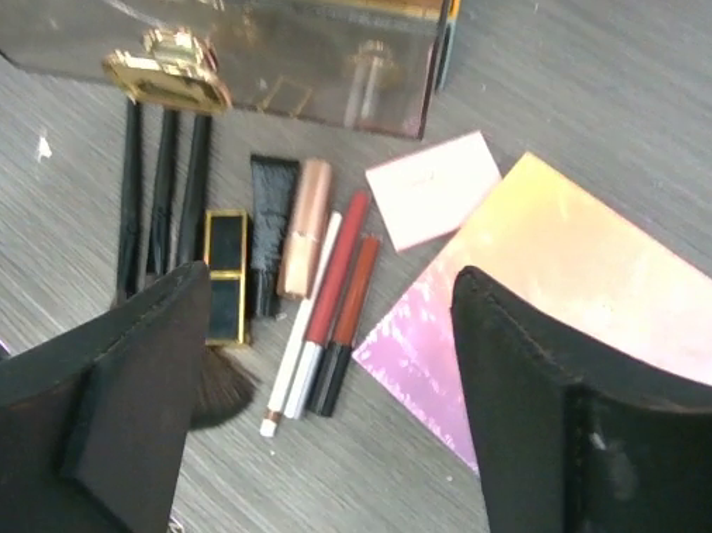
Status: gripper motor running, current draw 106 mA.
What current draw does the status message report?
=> 106 mA
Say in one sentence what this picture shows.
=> Makeup items, including brushes, pencils and tubes, are laid out on a gray wood-grain surface in front of a gripper.
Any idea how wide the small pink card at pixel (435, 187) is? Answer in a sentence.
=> A grasp on the small pink card at pixel (435, 187) requires a jaw opening of about 51 millimeters.
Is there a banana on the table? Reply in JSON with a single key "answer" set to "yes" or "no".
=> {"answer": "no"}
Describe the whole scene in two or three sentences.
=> A gripper's two dark fingers reach in from the bottom over a gray wood-grain surface. Between and beyond them lie dark-handled brushes, a black and gold case, a dark tube, a pinkish tube and three pencils, with a small pale pink card and a shiny pink and orange square to the right. A clear box with a gold clasp sits at the top.
